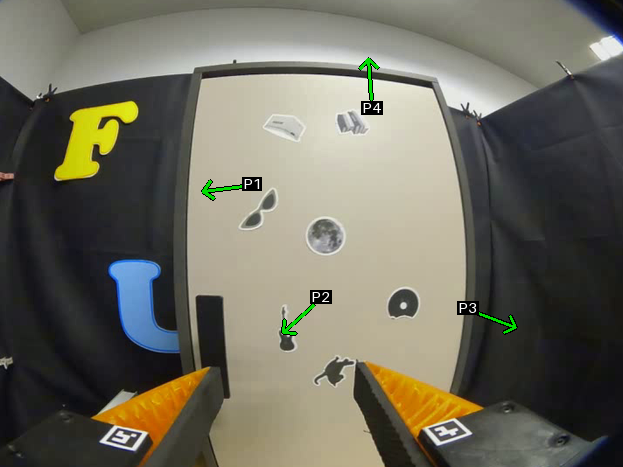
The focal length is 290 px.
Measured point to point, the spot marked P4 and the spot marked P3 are 147.4 centimeters apart.
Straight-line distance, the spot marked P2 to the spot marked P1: 21.2 centimeters.
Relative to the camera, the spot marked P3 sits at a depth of 89.0 centimeters.
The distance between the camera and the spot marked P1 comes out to 32.0 centimeters.
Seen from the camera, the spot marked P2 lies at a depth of 30.8 centimeters.
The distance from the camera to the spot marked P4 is 108.5 centimeters.
